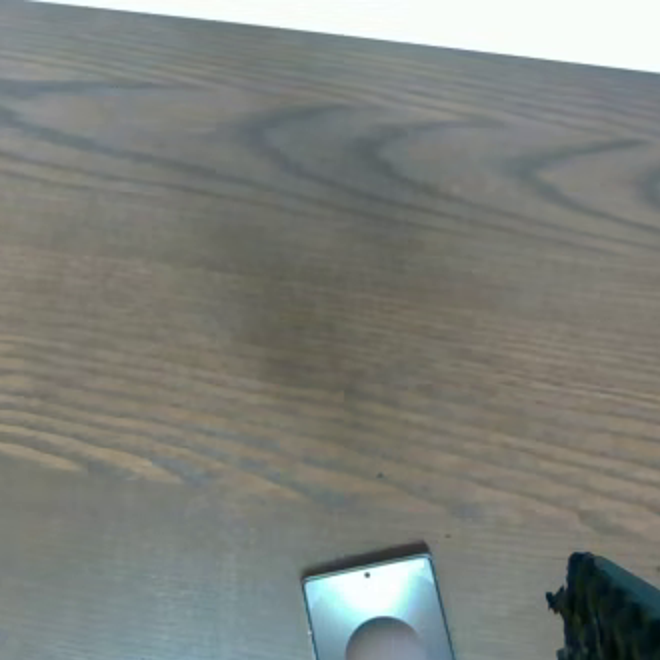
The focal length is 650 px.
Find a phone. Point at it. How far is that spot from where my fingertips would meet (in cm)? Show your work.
Where the fingertips would meet: at (278, 590), depth ≈ 9.5 cm
Phone: at (375, 611), depth ≈ 36.5 cm
Ahead = object depth - fingertip depth = 36.5 - 9.5 = 27.0 cm
Right of the fingertips ≈ 5.2 cm
Down from the fingertips ≈ 10.7 cm
Total distance = √(ahead² + right² + down²) = √(27.0² + 5.2² + 10.7²) = 29.5 cm
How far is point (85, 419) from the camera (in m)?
0.40
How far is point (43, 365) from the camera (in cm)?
41.3
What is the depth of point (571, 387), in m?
0.42
